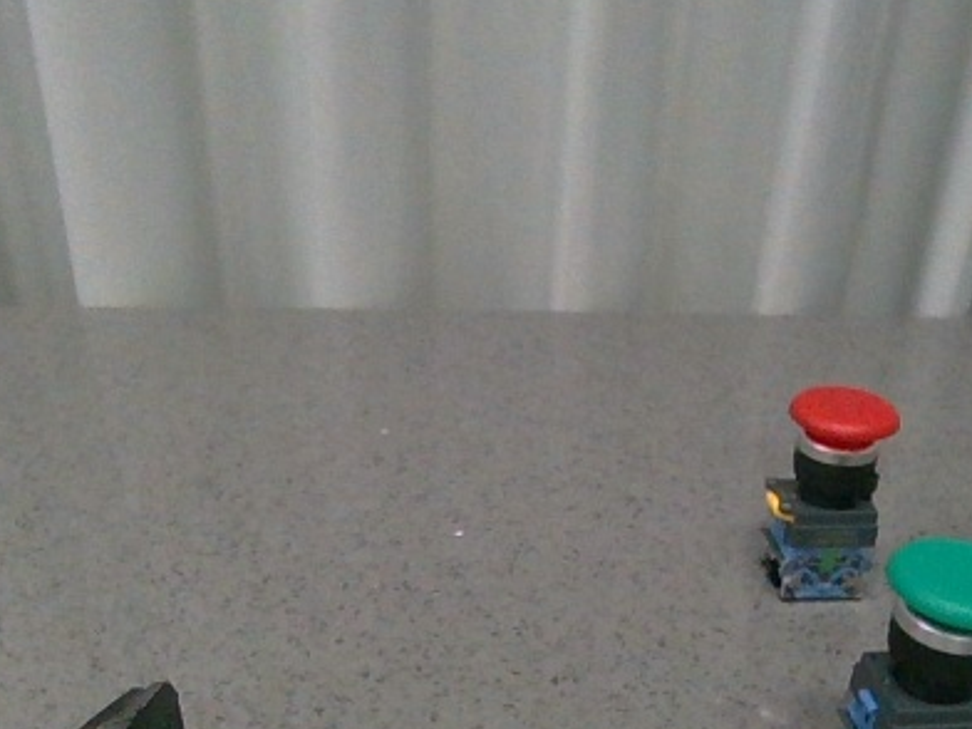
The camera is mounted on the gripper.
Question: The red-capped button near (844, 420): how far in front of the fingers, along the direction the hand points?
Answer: Approximately 9.4 inches.

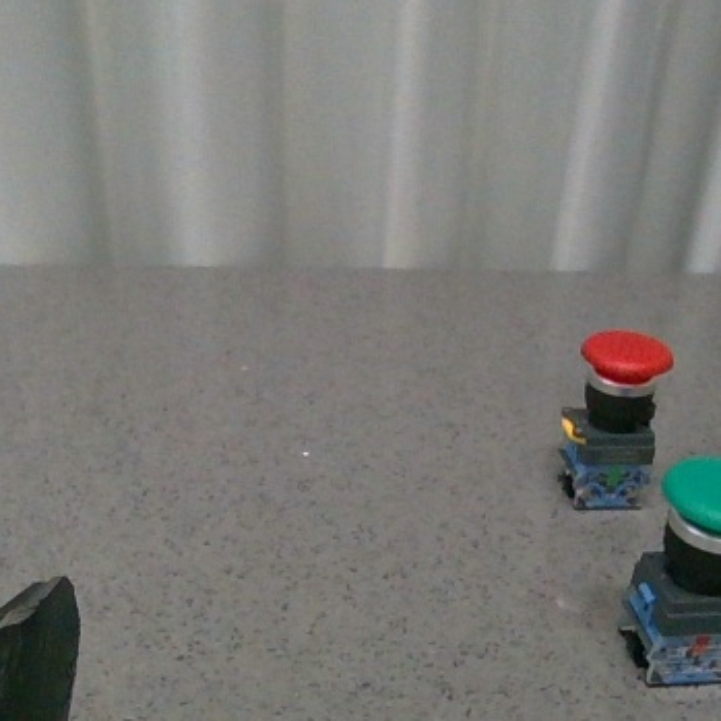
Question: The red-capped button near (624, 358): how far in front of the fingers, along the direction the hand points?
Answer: Approximately 9.4 inches.

